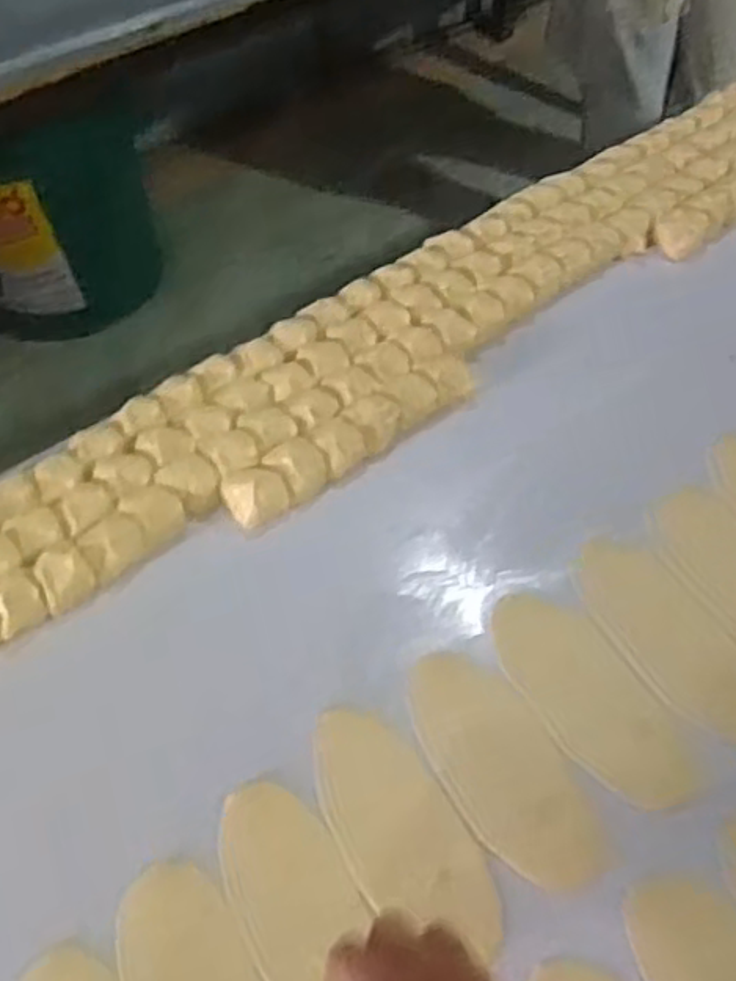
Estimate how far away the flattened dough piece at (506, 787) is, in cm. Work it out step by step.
Edge pixels: (427, 657), (580, 887)
True span ≈ 19.4 cm
Apparent span = √((580 - 427)² + (887 - 657)²) = 276 px
Focal length ≈ 940 px
Distance from the camera = focal length × true span / apparent span = 940 × 19.4 / 276 = 66.1 cm
